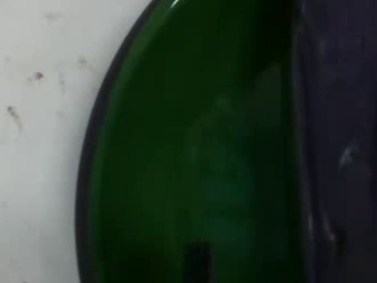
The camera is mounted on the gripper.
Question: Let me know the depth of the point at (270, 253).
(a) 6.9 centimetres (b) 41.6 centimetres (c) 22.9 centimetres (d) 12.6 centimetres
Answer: (c) 22.9 centimetres

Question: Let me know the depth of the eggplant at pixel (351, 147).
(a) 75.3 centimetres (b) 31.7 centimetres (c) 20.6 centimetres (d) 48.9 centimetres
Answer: (c) 20.6 centimetres

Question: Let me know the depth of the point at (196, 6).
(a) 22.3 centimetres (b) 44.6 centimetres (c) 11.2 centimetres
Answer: (a) 22.3 centimetres

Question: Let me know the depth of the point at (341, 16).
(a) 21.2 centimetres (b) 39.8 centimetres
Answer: (a) 21.2 centimetres

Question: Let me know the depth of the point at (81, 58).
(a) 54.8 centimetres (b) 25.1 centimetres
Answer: (b) 25.1 centimetres

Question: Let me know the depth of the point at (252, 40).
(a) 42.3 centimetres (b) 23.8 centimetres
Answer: (b) 23.8 centimetres

